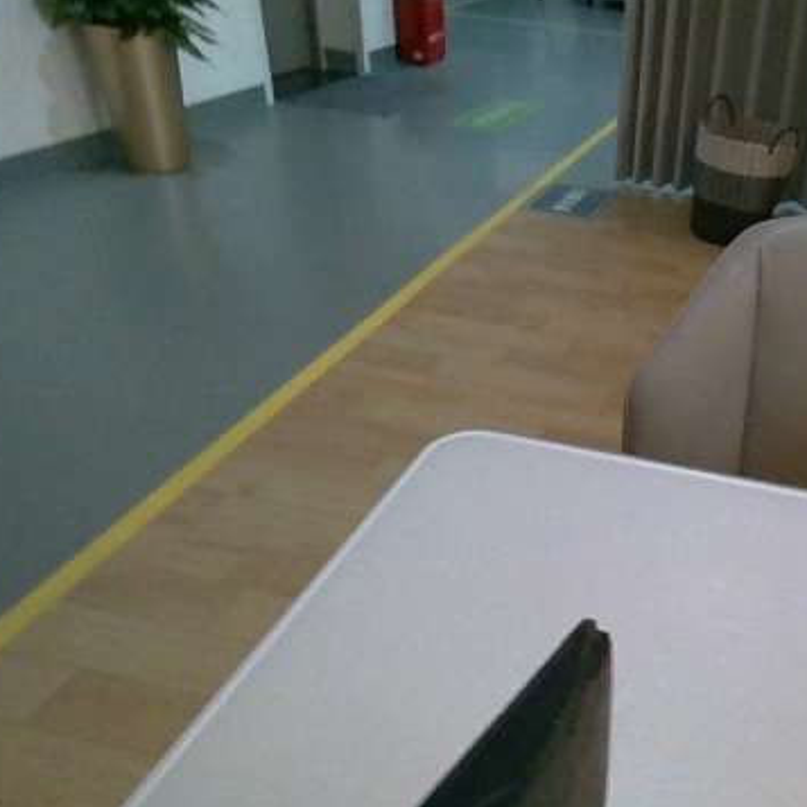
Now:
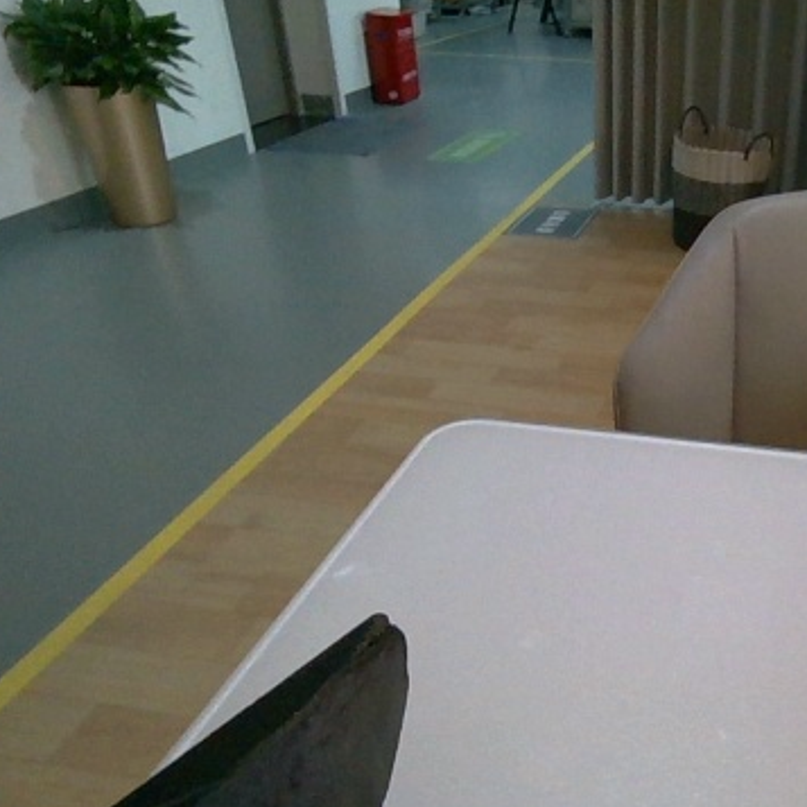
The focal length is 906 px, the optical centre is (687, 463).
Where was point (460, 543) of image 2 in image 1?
[457, 568]
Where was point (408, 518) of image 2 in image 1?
[405, 536]
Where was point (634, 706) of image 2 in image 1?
[626, 765]
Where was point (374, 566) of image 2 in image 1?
[367, 587]
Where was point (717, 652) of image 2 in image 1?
[715, 710]
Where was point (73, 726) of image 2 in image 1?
[53, 690]
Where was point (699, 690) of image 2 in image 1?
[694, 752]
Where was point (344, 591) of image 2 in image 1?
[335, 613]
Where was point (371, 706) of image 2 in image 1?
on the gripper
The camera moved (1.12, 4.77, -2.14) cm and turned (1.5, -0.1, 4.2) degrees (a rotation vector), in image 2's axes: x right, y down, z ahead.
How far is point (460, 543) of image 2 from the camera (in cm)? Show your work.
Same point in image 1: (457, 568)
Lens distortion: small
Corrected for the turn = (457, 568) rotated by (-1.5, 0.1, -4.2) degrees = (467, 609)
Shift in y = 609 - 543 = 66 px
Pixels from centre = 609 - 463 = 146 px
Depth = (focal length * move down - pixels from centre * move ahead) / shift = (906 * 4.77 - 146 * (-2.14)) / 66 = (4321.62 - (-312.44)) / 66 = 4634.06 / 66 = 70.2 cm
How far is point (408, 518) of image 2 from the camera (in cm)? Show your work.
Same point in image 1: (405, 536)
Lens distortion: small
Corrected for the turn = (405, 536) rotated by (-1.5, 0.1, -4.2) degrees = (413, 580)
Shift in y = 580 - 518 = 62 px
Pixels from centre = 580 - 463 = 117 px
Depth = (focal length * move down - pixels from centre * move ahead) / shift = (906 * 4.77 - 117 * (-2.14)) / 62 = (4321.62 - (-250.38)) / 62 = 4572 / 62 = 73.7 cm
